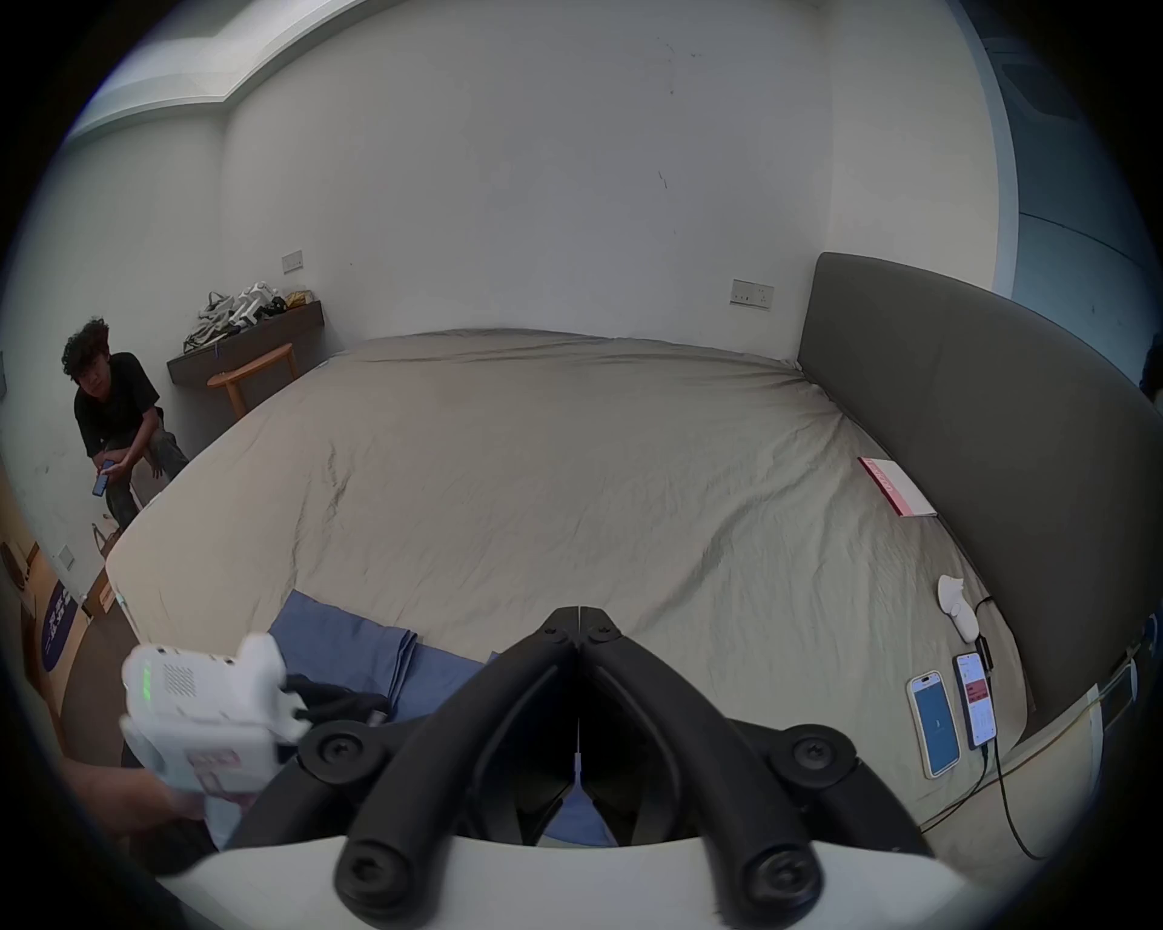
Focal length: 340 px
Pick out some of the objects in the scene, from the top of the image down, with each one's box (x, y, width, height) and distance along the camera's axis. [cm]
- white wall socket: [731, 279, 43, 31]; 114.4 cm
- blue folded cloth: [269, 590, 147, 117]; 30.4 cm

